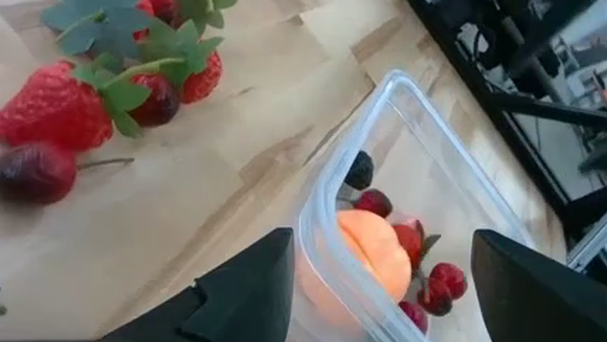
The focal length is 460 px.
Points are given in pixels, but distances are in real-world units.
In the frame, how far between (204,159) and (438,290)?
0.574ft

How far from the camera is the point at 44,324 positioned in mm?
147

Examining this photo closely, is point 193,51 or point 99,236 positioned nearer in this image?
point 99,236

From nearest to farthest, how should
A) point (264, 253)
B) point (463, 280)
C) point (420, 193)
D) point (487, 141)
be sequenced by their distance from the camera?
1. point (264, 253)
2. point (463, 280)
3. point (420, 193)
4. point (487, 141)

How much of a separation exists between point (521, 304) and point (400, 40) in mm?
501

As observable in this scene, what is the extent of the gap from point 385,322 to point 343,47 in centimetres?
29.6

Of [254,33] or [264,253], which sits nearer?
[264,253]

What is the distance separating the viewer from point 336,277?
0.527ft

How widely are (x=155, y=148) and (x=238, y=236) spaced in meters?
0.055

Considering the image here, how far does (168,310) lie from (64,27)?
0.556ft

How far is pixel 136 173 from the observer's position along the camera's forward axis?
0.638ft

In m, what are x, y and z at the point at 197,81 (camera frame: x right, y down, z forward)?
(-0.048, -0.041, 0.216)

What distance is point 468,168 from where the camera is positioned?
290 mm

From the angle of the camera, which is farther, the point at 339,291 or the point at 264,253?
the point at 339,291

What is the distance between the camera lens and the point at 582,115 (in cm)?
60.5

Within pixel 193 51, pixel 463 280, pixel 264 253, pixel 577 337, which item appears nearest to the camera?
pixel 577 337

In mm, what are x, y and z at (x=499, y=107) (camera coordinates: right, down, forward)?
(290, -94, 655)

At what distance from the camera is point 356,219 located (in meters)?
0.223

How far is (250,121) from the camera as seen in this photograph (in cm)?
26.4

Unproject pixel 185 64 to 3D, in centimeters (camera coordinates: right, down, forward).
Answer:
(-5.2, -4.7, 20.7)

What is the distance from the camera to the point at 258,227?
0.757 feet

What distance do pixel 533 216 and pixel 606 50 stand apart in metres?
2.264

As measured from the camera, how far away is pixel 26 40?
0.187 m
